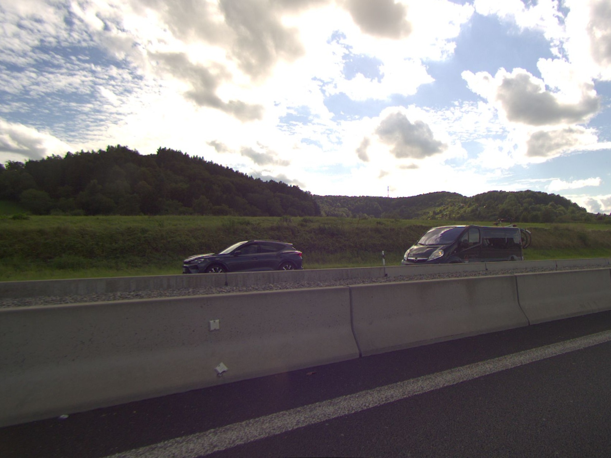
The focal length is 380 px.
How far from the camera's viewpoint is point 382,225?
108ft

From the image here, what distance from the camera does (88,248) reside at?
20555 millimetres

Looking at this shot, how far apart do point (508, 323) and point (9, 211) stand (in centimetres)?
2901

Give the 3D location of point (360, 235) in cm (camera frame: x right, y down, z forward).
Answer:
(435, 50, 2950)

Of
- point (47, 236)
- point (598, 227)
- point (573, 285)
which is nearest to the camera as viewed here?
point (573, 285)

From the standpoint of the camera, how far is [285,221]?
94.0 ft

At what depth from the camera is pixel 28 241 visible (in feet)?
64.6

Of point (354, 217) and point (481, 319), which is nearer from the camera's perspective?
point (481, 319)

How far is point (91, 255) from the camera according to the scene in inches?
805

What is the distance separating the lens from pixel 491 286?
604cm

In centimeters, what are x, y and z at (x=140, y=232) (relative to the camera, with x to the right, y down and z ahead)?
(-967, 21, 2262)

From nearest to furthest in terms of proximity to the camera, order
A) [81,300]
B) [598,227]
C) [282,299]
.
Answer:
[282,299] < [81,300] < [598,227]

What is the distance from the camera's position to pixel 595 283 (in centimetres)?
771

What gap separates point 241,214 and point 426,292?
95.1 ft

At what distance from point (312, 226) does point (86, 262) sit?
1519 centimetres

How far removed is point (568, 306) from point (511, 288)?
60.7 inches

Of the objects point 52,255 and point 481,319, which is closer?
point 481,319

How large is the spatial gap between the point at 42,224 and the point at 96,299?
19797 millimetres

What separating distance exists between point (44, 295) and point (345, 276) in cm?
487

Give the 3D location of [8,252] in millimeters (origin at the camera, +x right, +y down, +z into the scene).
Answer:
(-14318, 1095, 18967)

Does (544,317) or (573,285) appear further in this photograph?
(573,285)

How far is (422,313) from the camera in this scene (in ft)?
17.2

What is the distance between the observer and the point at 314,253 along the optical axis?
48.8 feet
